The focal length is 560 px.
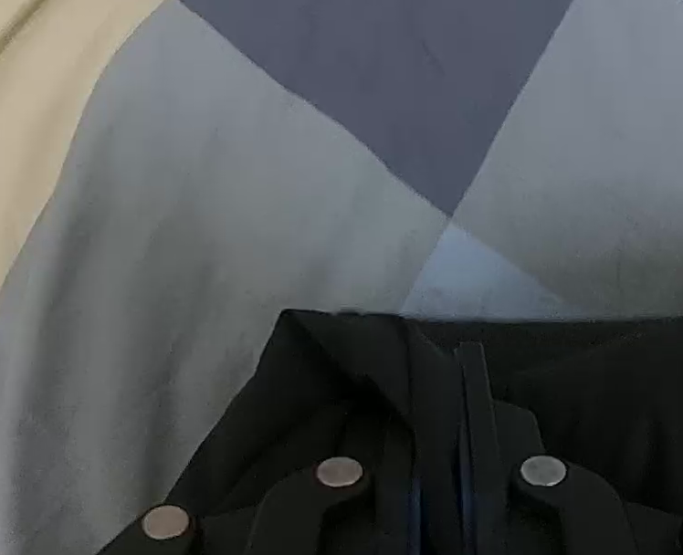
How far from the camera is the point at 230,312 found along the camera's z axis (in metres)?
0.208

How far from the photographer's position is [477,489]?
75 millimetres

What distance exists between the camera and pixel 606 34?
0.231 metres

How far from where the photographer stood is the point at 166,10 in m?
0.219

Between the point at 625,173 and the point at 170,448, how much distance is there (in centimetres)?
22.6

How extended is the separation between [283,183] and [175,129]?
49 millimetres

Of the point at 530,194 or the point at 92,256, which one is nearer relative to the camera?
the point at 92,256

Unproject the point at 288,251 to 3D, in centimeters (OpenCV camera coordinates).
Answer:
(-2.0, -1.0, 21.4)

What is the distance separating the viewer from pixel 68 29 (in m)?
0.213

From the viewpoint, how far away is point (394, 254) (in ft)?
0.727

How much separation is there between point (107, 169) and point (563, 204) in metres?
0.190

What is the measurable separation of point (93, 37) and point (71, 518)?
0.200m

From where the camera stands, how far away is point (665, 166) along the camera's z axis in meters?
0.229

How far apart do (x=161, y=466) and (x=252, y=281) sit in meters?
0.081

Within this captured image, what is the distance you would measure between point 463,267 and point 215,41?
14.0cm

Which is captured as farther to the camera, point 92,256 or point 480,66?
point 480,66

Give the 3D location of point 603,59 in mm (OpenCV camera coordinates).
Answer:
(122, -103, 231)

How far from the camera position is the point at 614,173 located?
0.747 ft

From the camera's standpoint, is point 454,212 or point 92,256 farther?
point 454,212

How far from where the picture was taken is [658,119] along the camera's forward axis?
0.756 ft

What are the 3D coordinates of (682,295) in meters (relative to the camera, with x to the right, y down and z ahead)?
(0.156, 0.012, 0.226)
